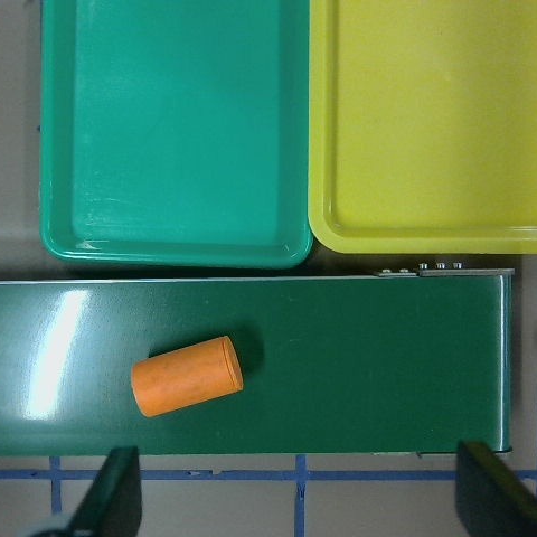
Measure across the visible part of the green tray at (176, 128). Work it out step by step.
Physical size ~ 24.7 cm
Edge pixels: (41, 134), (307, 134)
Size in pixels = 307 - 41 = 266 px
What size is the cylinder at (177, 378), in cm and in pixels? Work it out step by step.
Physical size ~ 8.9 cm
Edge pixels: (133, 392), (237, 361)
Size in pixels = sqrt((237 - 133)**2 + (392 - 361)**2) = 109 px
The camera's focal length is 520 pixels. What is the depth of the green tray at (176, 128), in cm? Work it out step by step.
Depth = focal length * physical size / size in pixels = 520 * 24.7 / 266 = 48.3 cm
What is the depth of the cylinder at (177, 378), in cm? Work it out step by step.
Depth = focal length * physical size / size in pixels = 520 * 8.9 / 109 = 42.5 cm
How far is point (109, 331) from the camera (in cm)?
44.3
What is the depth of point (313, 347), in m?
0.439
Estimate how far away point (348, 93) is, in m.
0.492
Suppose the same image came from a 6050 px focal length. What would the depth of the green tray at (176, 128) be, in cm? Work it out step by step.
Depth = focal length * physical size / size in pixels = 6050 * 24.7 / 266 = 561.8 cm
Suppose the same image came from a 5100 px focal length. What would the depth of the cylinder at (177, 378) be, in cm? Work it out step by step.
Depth = focal length * physical size / size in pixels = 5100 * 8.9 / 109 = 416.4 cm
